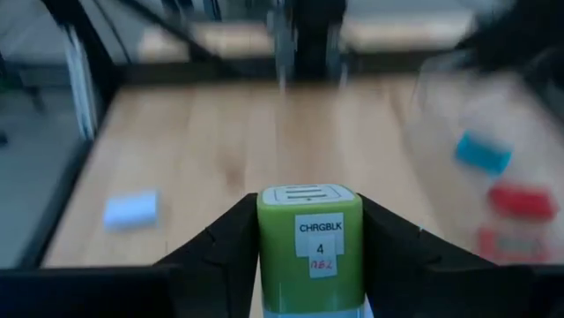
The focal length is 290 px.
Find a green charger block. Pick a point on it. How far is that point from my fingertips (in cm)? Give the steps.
Where the fingertips would meet: at (308, 205), depth ≈ 10.9 cm
Green charger block: at (310, 215), depth ≈ 8.3 cm
Forward = object depth − fingertip depth = 8.3 − 10.9 = -2.6 cm
Right of the fingertips ≈ -0.2 cm
Down from the fingertips ≈ -0.2 cm
Straight-line distance = √(forward² + right² + down²) = √((-2.6)² + (-0.2)² + (-0.2)²) = 2.6 cm
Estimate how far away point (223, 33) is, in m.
0.61
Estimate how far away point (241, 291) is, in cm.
7.4
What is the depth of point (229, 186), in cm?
38.9
